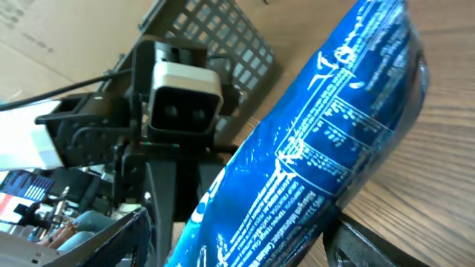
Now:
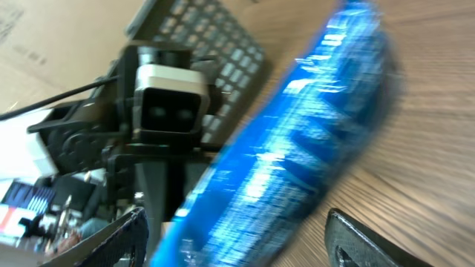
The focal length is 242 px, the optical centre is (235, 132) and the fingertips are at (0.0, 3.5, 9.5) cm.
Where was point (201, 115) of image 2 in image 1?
[215, 115]
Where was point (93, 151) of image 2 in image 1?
[102, 146]
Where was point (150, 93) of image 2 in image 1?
[164, 92]
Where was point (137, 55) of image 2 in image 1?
[154, 51]
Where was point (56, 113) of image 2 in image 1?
[65, 104]
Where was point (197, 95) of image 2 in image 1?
[212, 95]
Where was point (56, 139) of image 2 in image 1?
[64, 131]
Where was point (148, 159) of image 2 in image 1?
[159, 159]
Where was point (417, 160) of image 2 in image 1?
[430, 174]
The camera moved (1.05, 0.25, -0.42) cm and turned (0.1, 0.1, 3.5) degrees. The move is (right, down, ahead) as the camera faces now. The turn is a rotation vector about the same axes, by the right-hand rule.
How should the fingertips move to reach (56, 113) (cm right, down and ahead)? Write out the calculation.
In image 1: (65, 104)
Lens distortion: small
Without the rotation = (65, 104) rotated by (-0.1, -0.1, -3.5) degrees = (63, 115)
Parallax in x = 63 - 56 = 7 px, too small to triangulate
Estimated depth ≈ 24.1 cm
Right of the camera ≈ -18.1 cm
Down from the camera ≈ -1.9 cm
From the fingertips = (right, down, depth) - fingertips = (-18.1, -1.9, 24.1) - (0.0, 3.5, 9.5) = (-18.1, -5.4, 14.6) cm
Would the fingertips close on that exact spot? no
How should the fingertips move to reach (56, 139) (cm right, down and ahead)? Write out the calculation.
In image 1: (64, 131)
Lens distortion: small
Without the rotation = (64, 131) rotated by (-0.1, -0.1, -3.5) degrees = (64, 142)
Parallax in x = 64 - 56 = 8 px, too small to triangulate
Estimated depth ≈ 21.9 cm
Right of the camera ≈ -16.5 cm
Down from the camera ≈ 0.6 cm
From the fingertips = (right, down, depth) - fingertips = (-16.5, 0.6, 21.9) - (0.0, 3.5, 9.5) = (-16.5, -2.9, 12.4) cm
Would the fingertips close on that exact spot? no
